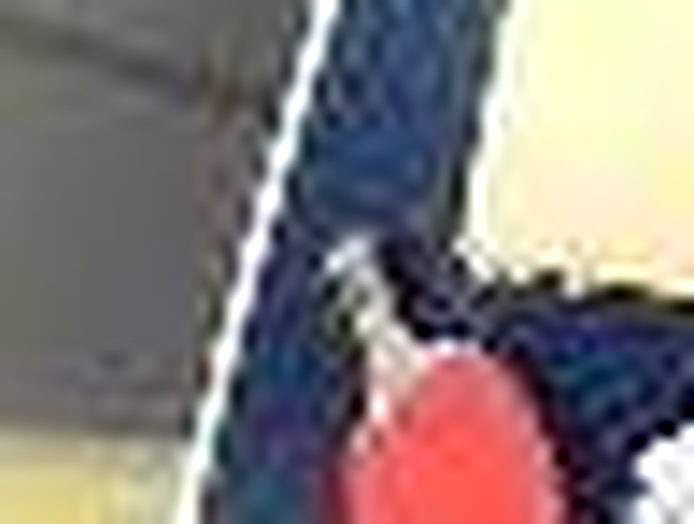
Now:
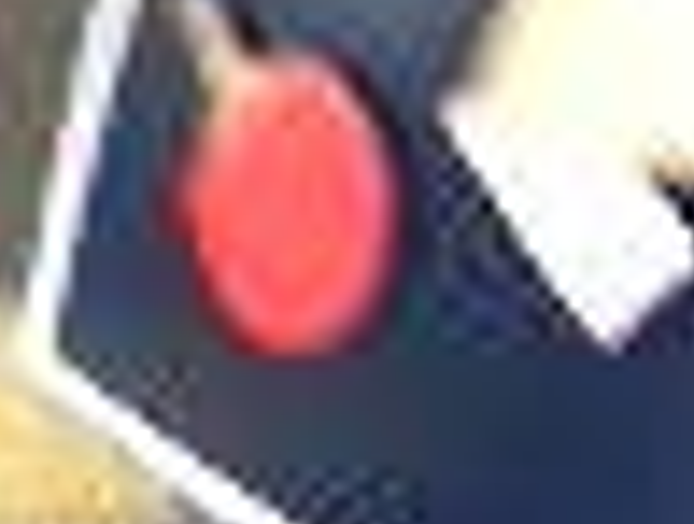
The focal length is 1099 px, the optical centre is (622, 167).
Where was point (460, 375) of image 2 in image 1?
out of view
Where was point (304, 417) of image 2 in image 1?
out of view
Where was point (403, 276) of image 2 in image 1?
out of view
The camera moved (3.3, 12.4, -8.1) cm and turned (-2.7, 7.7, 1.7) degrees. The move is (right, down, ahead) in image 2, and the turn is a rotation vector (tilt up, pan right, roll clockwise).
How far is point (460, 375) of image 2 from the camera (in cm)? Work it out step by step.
Same point in image 1: out of view, so can't triangulate
Estimated depth: about 54.7 cm
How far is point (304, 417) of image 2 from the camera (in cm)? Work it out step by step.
Same point in image 1: out of view, so can't triangulate
Estimated depth: about 59.6 cm
